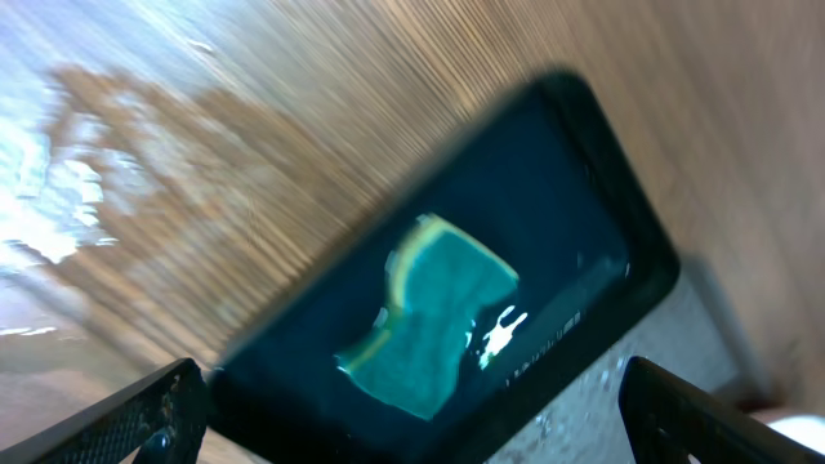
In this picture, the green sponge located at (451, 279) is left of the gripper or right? right
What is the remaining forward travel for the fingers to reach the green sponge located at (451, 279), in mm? 135
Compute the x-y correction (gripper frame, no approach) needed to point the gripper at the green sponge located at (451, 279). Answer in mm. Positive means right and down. 23, 58
